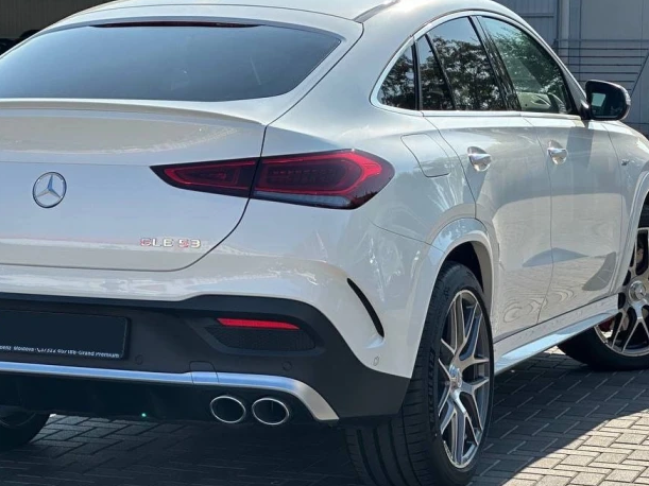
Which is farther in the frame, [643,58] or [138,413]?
[643,58]

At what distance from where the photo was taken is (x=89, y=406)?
4506mm

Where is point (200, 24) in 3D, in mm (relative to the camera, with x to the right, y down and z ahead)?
(-419, -737, 5109)

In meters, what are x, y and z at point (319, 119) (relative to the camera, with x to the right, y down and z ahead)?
(-0.02, -0.37, 4.53)

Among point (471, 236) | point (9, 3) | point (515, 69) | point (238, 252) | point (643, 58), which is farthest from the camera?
point (9, 3)

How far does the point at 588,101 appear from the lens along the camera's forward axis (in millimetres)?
6740

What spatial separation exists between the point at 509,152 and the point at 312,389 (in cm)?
160

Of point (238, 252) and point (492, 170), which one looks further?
point (492, 170)

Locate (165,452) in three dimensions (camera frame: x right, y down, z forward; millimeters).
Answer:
(-590, 777, 5629)

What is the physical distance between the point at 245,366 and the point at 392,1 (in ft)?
5.52

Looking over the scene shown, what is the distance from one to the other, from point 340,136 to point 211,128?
39 cm

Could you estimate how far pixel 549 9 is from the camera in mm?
26798

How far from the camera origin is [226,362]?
4.32 m

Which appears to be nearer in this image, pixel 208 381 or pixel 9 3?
pixel 208 381

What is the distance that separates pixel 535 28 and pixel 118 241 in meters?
22.9

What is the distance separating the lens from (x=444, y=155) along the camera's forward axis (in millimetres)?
5002

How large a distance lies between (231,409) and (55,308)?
0.60 m

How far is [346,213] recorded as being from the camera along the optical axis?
4368 mm

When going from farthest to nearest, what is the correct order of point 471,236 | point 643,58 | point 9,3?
point 9,3
point 643,58
point 471,236

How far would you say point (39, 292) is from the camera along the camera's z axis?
4456mm

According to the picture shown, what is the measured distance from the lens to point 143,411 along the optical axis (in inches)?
176

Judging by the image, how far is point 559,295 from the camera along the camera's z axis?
6.10m

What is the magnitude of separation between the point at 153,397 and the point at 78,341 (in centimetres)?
28
